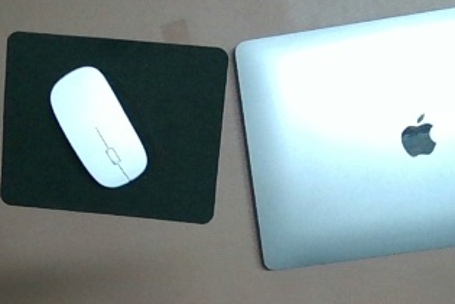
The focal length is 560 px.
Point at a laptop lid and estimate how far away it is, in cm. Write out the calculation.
Position in the image: (431, 129)
Edge pixels: (406, 16), (437, 246)
Apparent size = sqrt((437 - 406)^2 + (246 - 16)^2) = 232 px
Physical size ≈ 20.9 cm
Depth = focal length * physical size / apparent size = 560 * 20.9 / 232 = 50.4 cm
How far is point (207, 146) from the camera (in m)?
0.522
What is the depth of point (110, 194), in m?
0.534
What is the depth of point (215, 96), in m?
0.515
